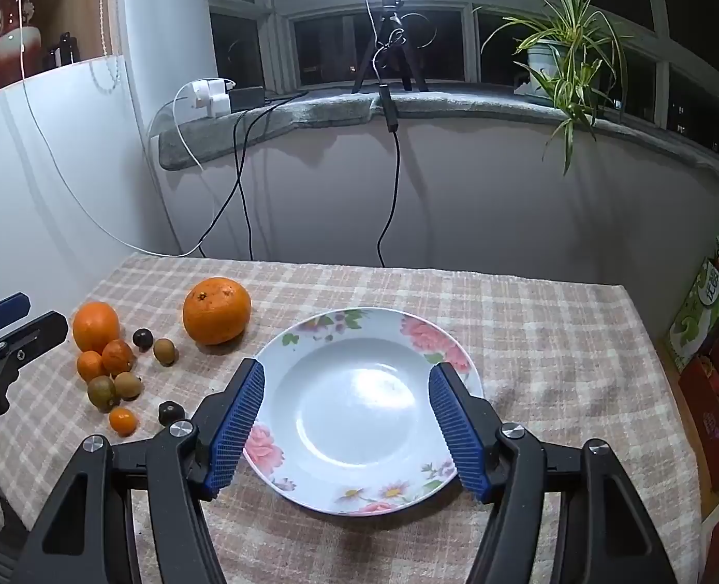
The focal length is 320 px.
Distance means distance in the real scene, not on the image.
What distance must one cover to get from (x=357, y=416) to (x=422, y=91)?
456 millimetres

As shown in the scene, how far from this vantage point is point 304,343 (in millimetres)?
242

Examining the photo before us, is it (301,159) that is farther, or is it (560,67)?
(301,159)

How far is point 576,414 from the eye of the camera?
0.584 feet

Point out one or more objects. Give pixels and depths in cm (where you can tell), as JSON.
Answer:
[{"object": "empty flowered white plate", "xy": [367, 315], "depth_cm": 26.0}, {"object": "green packet", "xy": [704, 309]}, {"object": "large orange", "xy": [216, 311], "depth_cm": 26.4}]

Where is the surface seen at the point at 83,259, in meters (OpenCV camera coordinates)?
(-0.465, -0.053, 0.387)

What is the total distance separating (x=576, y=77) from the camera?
0.736 feet

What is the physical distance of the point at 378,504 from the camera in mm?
142

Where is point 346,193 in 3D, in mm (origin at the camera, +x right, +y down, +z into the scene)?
(-21, -156, 490)

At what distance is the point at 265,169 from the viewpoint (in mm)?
489

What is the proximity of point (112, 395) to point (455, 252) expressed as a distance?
20.16 inches

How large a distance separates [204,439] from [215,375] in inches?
7.98

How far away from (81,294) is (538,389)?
628 millimetres

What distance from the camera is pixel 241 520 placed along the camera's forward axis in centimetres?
14.6

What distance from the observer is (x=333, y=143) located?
0.444 m

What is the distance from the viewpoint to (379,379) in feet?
0.763

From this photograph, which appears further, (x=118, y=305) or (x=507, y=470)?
(x=118, y=305)

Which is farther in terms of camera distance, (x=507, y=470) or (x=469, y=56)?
(x=469, y=56)
